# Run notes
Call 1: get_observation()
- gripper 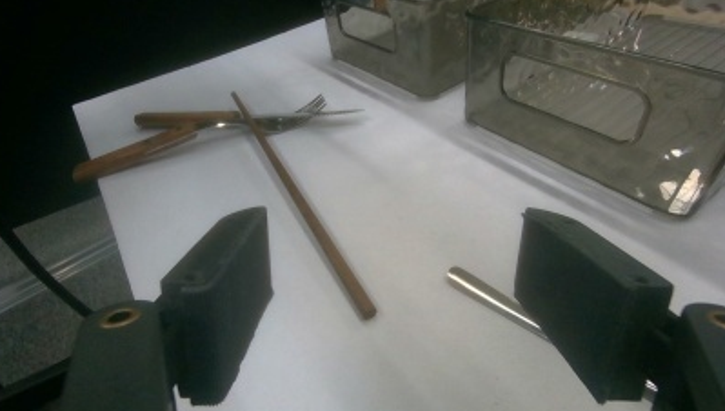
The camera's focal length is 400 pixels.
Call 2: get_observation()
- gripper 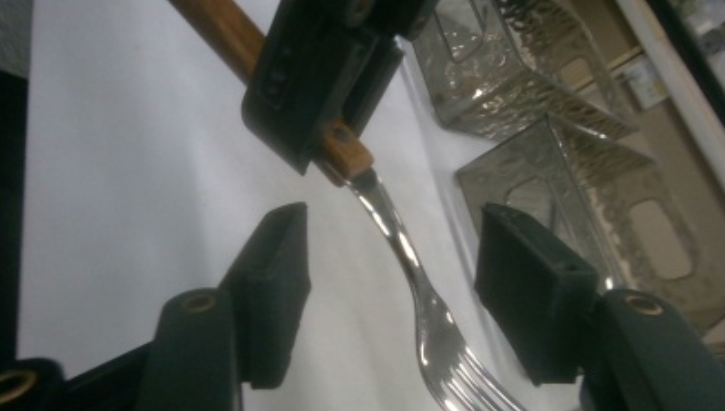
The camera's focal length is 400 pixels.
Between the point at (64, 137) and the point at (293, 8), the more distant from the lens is the point at (64, 137).
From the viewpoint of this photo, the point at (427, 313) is 11.8 cm away.
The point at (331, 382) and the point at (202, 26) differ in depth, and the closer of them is the point at (202, 26).
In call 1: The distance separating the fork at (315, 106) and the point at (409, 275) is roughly 18.5 cm.
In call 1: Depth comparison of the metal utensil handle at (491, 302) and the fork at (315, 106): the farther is the fork.
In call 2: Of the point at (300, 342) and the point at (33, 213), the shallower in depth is the point at (33, 213).
